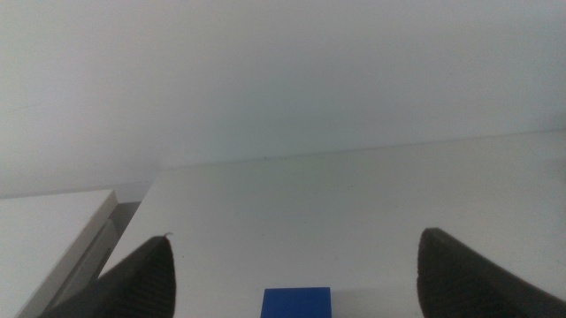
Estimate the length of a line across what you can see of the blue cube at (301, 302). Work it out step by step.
Physical size ≈ 4.9 cm
Edge pixels: (263, 302), (330, 302)
Size in the image = 330 - 263 = 67 px
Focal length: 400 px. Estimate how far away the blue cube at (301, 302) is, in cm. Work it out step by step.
Depth = focal length × physical size / size in the image = 400 × 4.9 / 67 = 29.3 cm
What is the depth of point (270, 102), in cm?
60.5
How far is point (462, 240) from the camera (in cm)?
41.8
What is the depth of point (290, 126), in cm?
62.2
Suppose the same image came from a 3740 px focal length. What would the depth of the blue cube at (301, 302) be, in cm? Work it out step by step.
Depth = focal length × physical size / size in the image = 3740 × 4.9 / 67 = 273.5 cm
